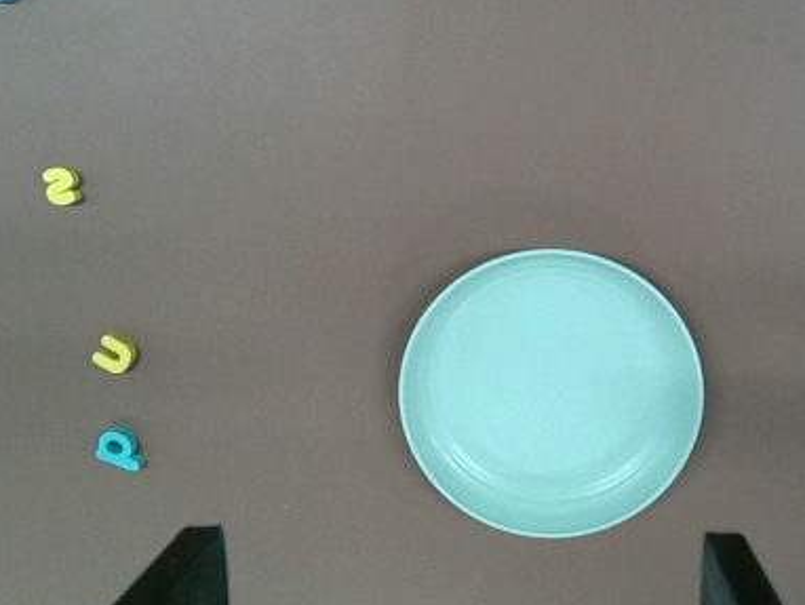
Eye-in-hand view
Q1. you're the gripper. is the green plate at <548, 391> less than 30 inches from your fingertips?
A1. yes

